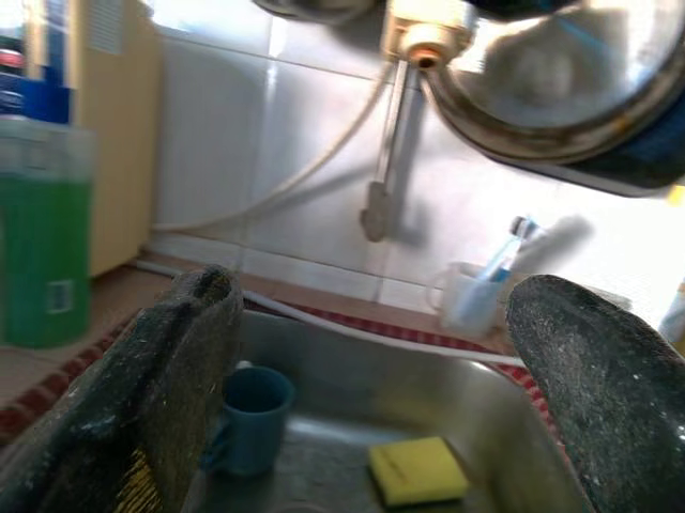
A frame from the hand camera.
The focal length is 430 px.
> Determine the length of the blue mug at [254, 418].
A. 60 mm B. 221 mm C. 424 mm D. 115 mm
D
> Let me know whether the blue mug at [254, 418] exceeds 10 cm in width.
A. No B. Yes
A
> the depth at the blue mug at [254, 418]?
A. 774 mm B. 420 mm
B
